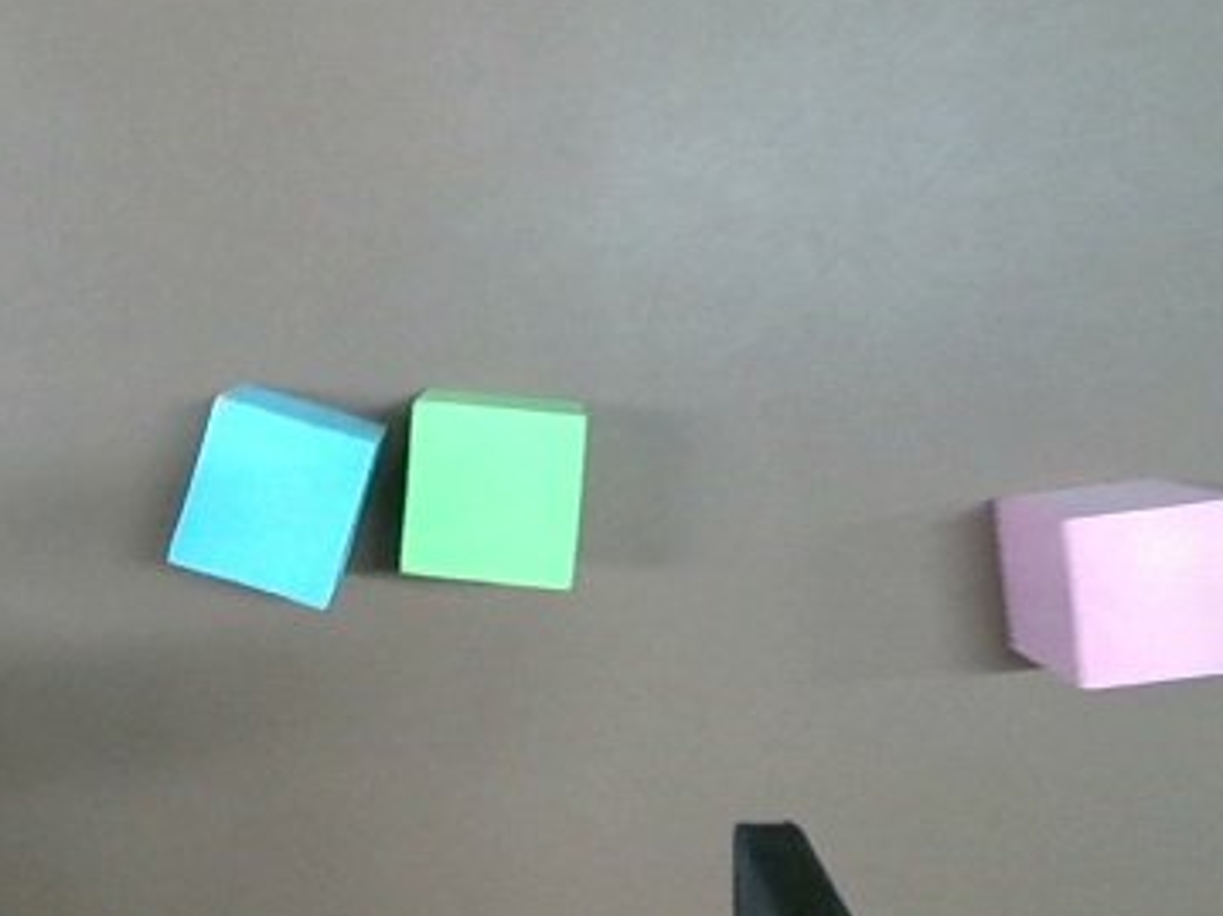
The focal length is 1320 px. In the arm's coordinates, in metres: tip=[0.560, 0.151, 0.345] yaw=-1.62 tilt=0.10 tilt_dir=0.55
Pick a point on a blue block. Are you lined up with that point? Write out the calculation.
Blue block: pixel (281, 471)
Spot straight below the gripper: (445, 512)
Gap right in the picture ~ -0.057 m
Gap up in the picture ~ 0.014 m
Picture right, in the arm's axes = (cos(yaw), sin(yaw)) = (cos(-1.62), sin(-1.62)) = (-0.049, -0.999)
Picture up, in the arm's axes = (-sin(yaw), cos(yaw)) = (0.999, -0.049)
Move = gap right * picture right + gap up * picture up = -0.057 * (-0.049, -0.999) + 0.014 * (0.999, -0.049) = (0.017, 0.056) m
Goal = tip + move = (0.560, 0.151) + (0.017, 0.056) = (0.577, 0.207) m
Distance to move = sqrt(0.017**2 + 0.056**2) = 0.059 m
Lined up (within 0.02 m)? 0.059 >= 0.02, so no
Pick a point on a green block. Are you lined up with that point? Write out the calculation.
Green block: pixel (492, 461)
Spot straight below the gripper: (445, 512)
Gap right in the picture ~ 0.016 m
Gap up in the picture ~ 0.017 m
Picture right, in the arm's axes = (cos(yaw), sin(yaw)) = (cos(-1.62), sin(-1.62)) = (-0.049, -0.999)
Picture up, in the arm's axes = (-sin(yaw), cos(yaw)) = (0.999, -0.049)
Move = gap right * picture right + gap up * picture up = 0.016 * (-0.049, -0.999) + 0.017 * (0.999, -0.049) = (0.016, -0.017) m
Goal = tip + move = (0.560, 0.151) + (0.016, -0.017) = (0.576, 0.134) m
Distance to move = sqrt(0.016**2 + (-0.017)**2) = 0.023 m
Lined up (within 0.02 m)? 0.023 >= 0.02, so no
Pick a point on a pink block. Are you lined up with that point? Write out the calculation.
Pink block: pixel (1129, 580)
Spot straight below the gripper: (445, 512)
Gap right in the picture ~ 0.234 m
Gap up in the picture ~ -0.027 m
Picture right, in the arm's axes = (cos(yaw), sin(yaw)) = (cos(-1.62), sin(-1.62)) = (-0.049, -0.999)
Picture up, in the arm's axes = (-sin(yaw), cos(yaw)) = (0.999, -0.049)
Move = gap right * picture right + gap up * picture up = 0.234 * (-0.049, -0.999) + (-0.027) * (0.999, -0.049) = (-0.038, -0.232) m
Goal = tip + move = (0.560, 0.151) + (-0.038, -0.232) = (0.522, -0.081) m
Distance to move = sqrt((-0.038)**2 + (-0.232)**2) = 0.235 m
Lined up (within 0.02 m)? 0.235 >= 0.02, so no
